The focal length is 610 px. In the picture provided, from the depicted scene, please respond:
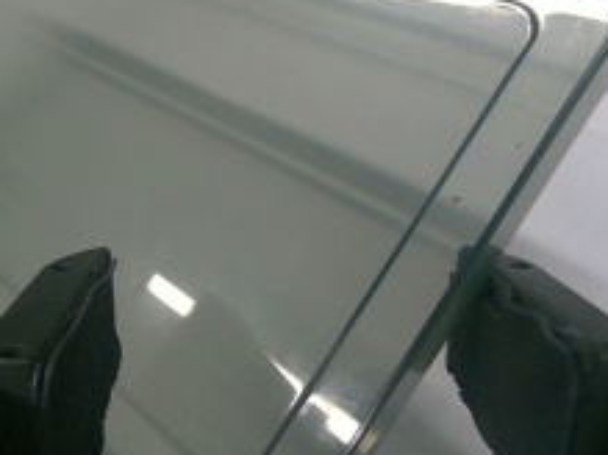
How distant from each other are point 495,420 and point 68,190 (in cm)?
14.2

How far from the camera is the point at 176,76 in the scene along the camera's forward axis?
196mm

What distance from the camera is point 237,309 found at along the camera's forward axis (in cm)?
14.8

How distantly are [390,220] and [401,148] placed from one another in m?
0.02

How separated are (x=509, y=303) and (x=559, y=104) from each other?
0.09m

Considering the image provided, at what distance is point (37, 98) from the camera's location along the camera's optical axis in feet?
0.68

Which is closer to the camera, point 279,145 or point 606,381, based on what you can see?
point 606,381

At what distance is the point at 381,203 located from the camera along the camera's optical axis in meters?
0.15

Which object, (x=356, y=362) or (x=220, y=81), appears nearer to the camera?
(x=356, y=362)

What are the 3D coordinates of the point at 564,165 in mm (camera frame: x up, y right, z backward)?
(15, 61, -152)

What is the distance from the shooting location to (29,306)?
7.7 centimetres

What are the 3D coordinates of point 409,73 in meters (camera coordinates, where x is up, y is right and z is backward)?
(0.043, 0.028, -0.174)

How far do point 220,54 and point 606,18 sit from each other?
0.11 m

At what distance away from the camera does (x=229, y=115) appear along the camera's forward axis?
0.597 feet

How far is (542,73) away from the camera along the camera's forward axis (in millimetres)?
158

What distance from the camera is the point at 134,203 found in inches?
6.78

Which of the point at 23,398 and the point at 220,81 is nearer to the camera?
the point at 23,398

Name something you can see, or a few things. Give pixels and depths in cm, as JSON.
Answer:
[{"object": "lid", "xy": [201, 129], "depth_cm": 18.2}]
